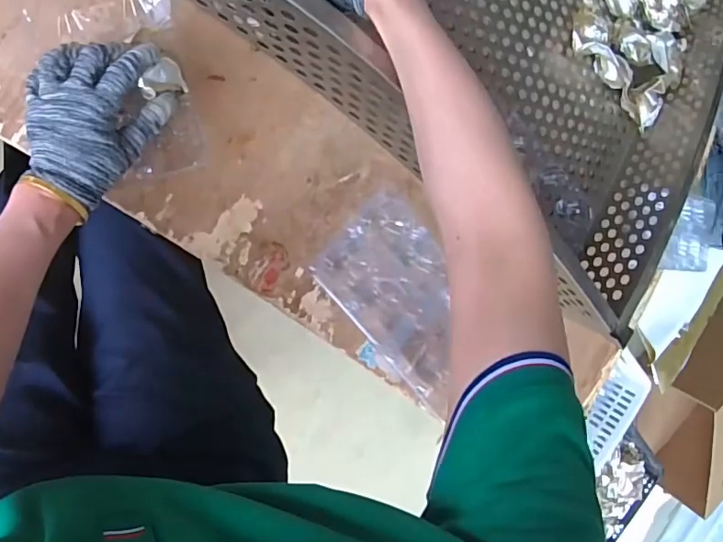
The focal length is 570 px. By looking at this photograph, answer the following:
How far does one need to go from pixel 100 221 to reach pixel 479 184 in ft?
1.13

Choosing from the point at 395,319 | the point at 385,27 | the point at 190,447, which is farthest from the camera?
the point at 395,319

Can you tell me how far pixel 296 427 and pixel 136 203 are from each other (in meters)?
0.85

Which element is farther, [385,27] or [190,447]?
[190,447]

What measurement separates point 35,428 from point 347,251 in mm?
337

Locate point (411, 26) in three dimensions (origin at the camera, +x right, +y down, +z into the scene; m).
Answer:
(0.044, -0.165, 0.363)

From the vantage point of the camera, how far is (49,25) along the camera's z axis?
0.40 m

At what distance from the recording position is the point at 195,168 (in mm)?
490

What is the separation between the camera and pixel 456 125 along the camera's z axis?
340mm

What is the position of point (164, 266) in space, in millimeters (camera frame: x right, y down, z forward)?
(-176, -5, 488)

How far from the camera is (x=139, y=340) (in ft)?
1.56

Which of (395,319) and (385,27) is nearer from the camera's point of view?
(385,27)

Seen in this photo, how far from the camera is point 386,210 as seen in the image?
0.57 meters

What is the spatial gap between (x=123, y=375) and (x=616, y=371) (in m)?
1.31

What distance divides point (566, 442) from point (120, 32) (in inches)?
16.60

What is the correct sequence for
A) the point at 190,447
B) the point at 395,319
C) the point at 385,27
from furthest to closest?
the point at 395,319 → the point at 190,447 → the point at 385,27

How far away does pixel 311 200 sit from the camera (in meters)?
0.54

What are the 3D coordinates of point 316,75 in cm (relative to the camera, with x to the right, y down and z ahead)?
(-3.1, -17.2, 48.4)

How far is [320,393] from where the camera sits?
1.19 m

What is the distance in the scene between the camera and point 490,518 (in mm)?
240

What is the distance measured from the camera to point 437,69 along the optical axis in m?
0.35

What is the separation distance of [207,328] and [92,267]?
0.407 feet
